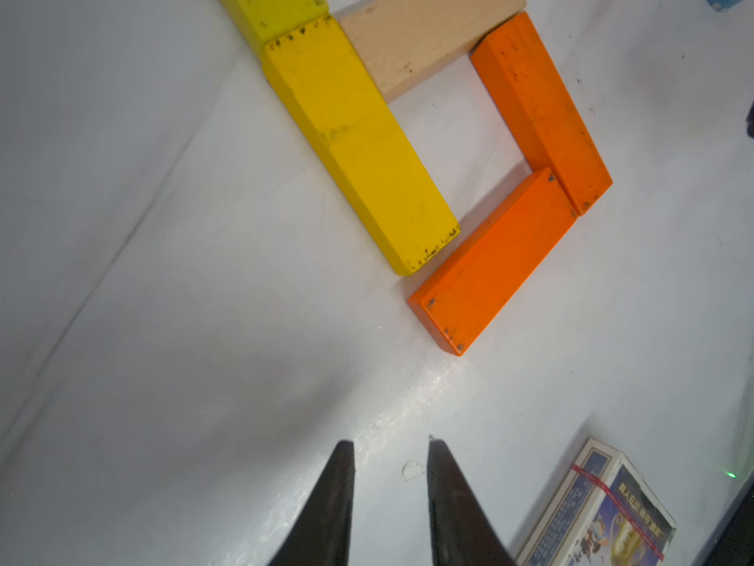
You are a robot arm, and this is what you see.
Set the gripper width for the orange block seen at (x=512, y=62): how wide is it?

3.1 centimetres.

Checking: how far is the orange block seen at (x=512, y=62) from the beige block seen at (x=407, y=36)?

5.0 centimetres.

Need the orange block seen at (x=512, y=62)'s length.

8.6 centimetres.

